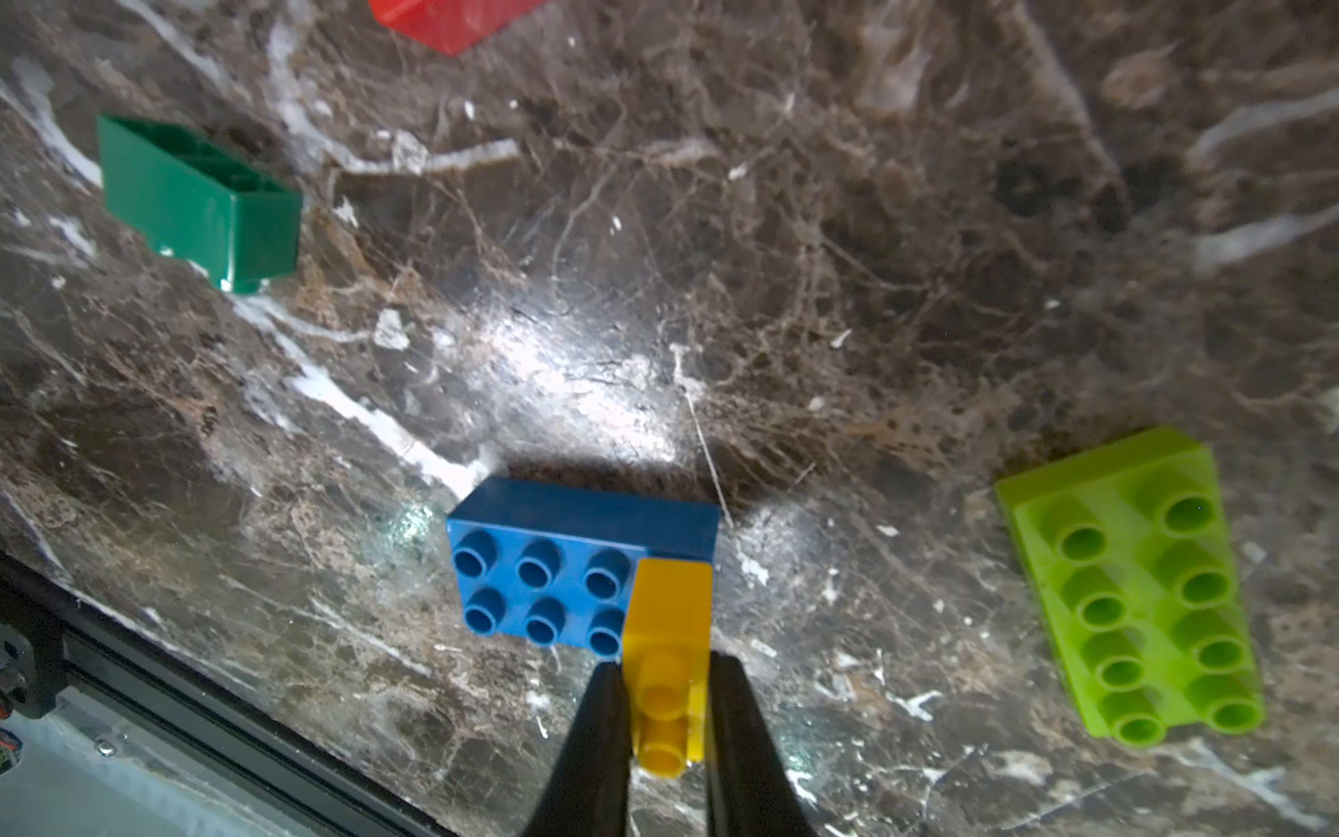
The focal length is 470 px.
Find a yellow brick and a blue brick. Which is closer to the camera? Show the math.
Yellow brick: pixel (667, 626), depth ≈ 8.6 cm
Blue brick: pixel (551, 547), depth ≈ 10.7 cm
Comparison: 8.6 < 10.7
Closer: yellow brick
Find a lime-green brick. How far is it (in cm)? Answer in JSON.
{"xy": [1118, 527], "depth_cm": 9.0}
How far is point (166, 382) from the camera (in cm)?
13.8
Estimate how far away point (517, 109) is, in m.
0.092
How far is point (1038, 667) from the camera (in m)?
0.116
